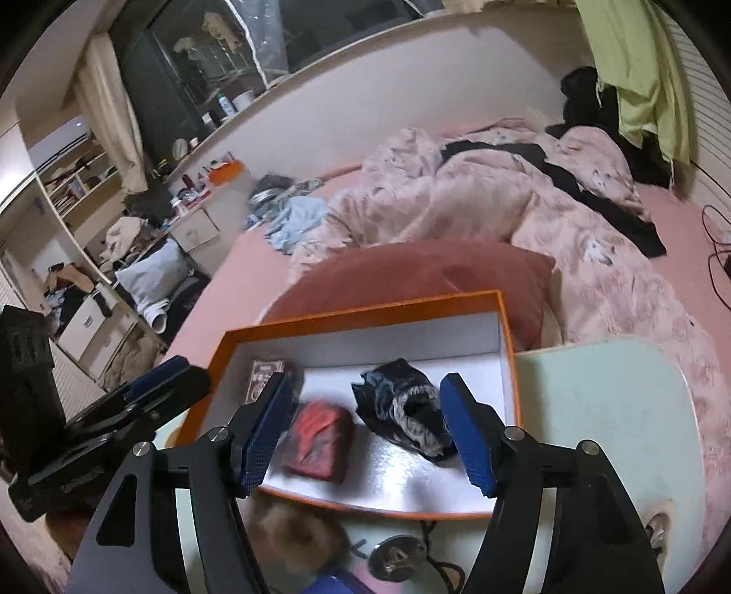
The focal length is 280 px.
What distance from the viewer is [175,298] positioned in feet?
4.411

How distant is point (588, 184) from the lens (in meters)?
0.398

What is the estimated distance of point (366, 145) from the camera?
1.108 meters

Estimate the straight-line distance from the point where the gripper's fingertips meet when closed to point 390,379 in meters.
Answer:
0.046

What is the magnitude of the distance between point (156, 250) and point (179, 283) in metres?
0.297

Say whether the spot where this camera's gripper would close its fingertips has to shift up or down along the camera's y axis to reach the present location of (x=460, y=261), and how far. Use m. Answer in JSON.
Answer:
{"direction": "up", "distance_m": 0.079}

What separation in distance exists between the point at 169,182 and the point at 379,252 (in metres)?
1.937

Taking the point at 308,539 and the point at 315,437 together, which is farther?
the point at 315,437

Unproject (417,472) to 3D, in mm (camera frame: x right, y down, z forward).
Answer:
(35, 107, 157)

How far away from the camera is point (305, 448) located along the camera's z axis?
6.59 inches

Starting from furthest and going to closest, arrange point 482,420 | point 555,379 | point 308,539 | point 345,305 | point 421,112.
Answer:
1. point 421,112
2. point 345,305
3. point 555,379
4. point 308,539
5. point 482,420

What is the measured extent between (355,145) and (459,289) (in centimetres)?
114.0

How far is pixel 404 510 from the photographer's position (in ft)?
0.463

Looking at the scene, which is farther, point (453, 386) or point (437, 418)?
point (437, 418)

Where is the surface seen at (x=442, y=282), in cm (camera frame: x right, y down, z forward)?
(6.7, -2.0, 23.4)

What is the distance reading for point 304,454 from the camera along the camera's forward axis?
165 mm

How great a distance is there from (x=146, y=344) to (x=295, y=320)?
74.07 inches

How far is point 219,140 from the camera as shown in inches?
46.97

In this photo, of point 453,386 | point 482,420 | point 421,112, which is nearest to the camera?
point 482,420

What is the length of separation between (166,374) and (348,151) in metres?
1.274

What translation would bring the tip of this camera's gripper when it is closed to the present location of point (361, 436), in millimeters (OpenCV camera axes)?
(-3, 59, 64)

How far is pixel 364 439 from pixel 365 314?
0.302ft

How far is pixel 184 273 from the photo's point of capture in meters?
1.392

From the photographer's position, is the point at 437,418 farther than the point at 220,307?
No

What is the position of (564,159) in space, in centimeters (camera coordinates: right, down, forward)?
(49.0, -35.8, 48.4)

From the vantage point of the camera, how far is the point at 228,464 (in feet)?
0.212

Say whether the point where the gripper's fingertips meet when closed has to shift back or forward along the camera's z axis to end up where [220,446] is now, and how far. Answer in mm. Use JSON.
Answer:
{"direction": "back", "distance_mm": 62}
